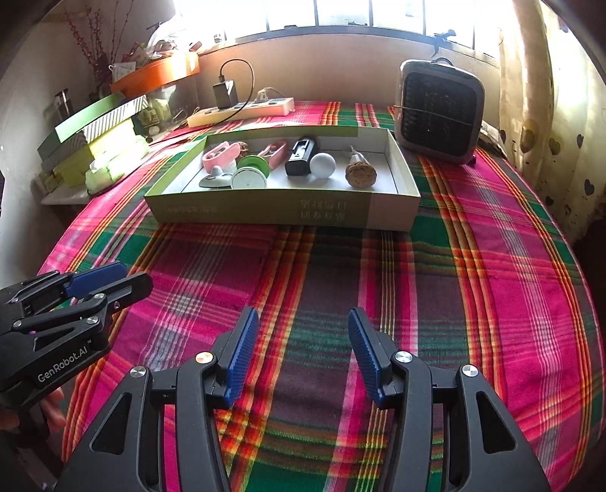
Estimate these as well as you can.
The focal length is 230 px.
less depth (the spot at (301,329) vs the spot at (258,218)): The spot at (301,329).
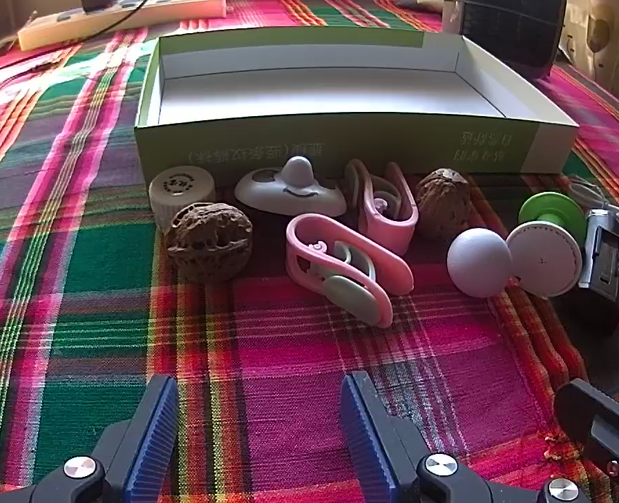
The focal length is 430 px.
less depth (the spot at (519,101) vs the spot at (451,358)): The spot at (451,358).
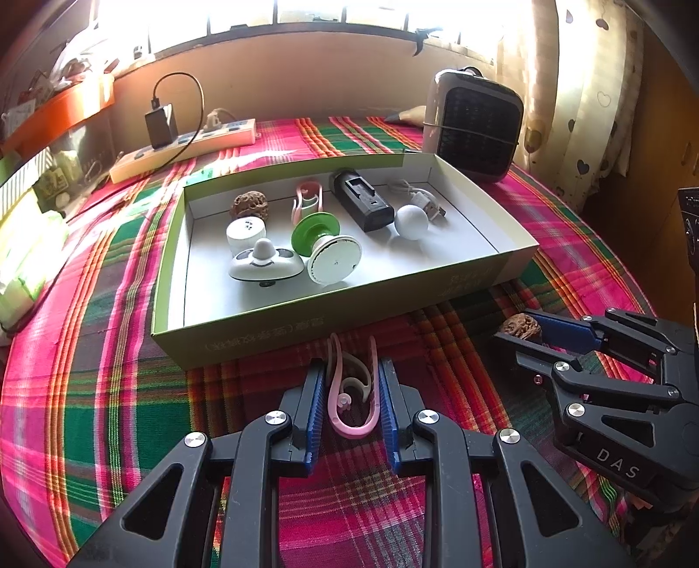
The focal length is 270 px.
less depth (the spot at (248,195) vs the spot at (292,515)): The spot at (292,515).
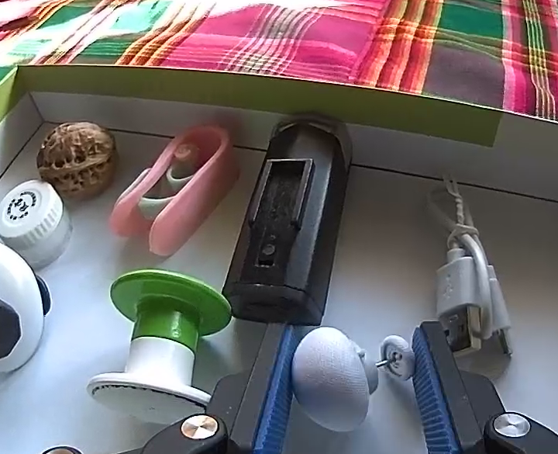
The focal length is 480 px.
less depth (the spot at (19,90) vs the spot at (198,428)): The spot at (198,428).
